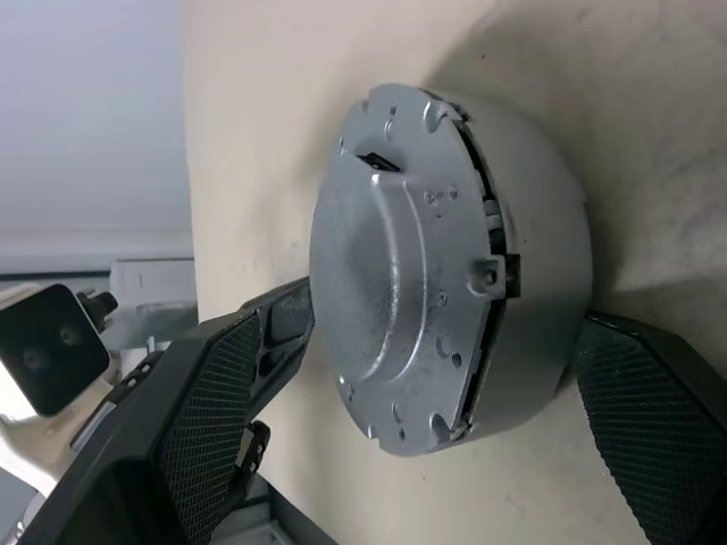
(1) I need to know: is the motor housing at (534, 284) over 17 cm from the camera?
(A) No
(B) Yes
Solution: (A)
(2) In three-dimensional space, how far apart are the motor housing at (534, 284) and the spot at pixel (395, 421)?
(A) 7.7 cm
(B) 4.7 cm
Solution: (B)
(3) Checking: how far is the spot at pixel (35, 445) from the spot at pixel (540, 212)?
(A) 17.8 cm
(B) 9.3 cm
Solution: (A)
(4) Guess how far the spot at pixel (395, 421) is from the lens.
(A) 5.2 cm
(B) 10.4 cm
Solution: (B)
